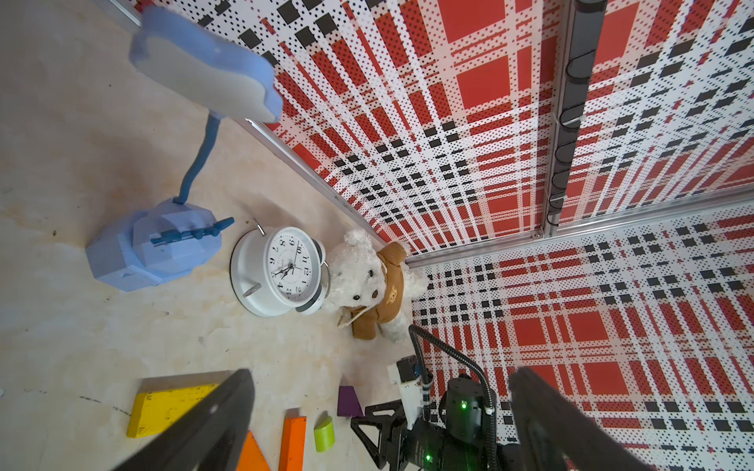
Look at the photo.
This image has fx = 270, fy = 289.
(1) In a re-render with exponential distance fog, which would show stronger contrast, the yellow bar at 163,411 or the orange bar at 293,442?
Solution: the yellow bar
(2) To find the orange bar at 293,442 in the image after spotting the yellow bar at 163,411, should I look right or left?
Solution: right
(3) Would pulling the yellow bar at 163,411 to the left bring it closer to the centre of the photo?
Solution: no
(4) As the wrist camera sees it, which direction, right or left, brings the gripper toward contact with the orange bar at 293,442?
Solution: left
